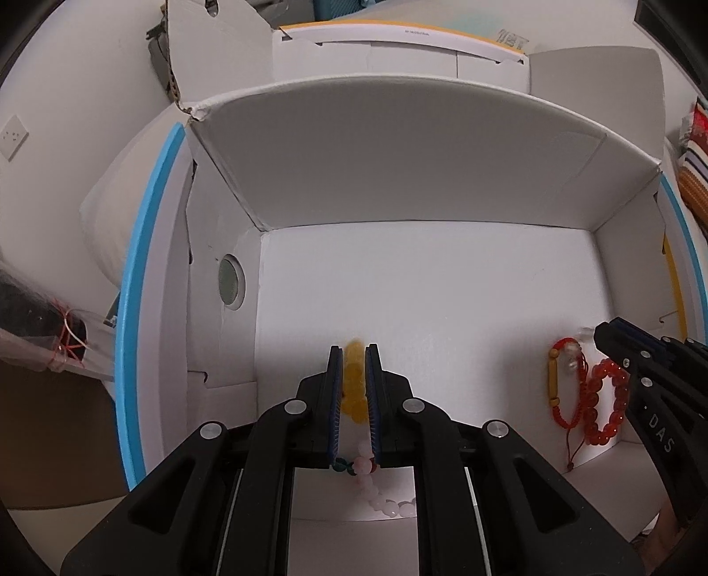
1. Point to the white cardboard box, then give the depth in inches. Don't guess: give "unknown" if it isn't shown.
<421, 177>, 6 in
